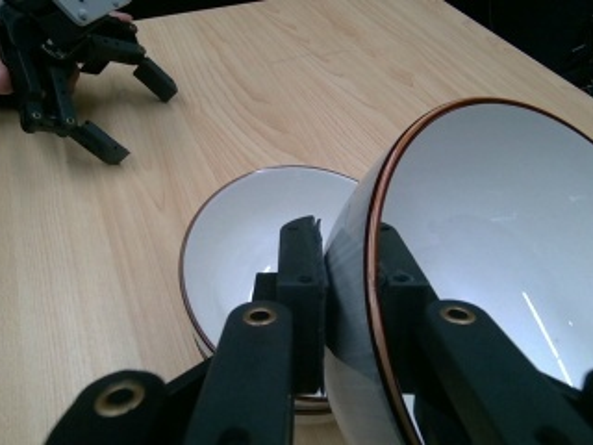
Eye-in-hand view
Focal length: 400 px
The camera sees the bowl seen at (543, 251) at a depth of 14.3 cm.
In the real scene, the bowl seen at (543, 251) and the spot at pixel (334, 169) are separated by 22.2 cm, point to point.
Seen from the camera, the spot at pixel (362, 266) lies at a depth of 7.6 cm.
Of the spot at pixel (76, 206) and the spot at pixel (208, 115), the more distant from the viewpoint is the spot at pixel (208, 115).
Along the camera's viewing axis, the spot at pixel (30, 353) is 24.0 cm out.
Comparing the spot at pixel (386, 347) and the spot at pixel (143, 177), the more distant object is the spot at pixel (143, 177).
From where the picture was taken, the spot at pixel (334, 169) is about 35.0 cm away.
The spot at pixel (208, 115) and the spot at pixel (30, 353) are 24.4 cm apart.
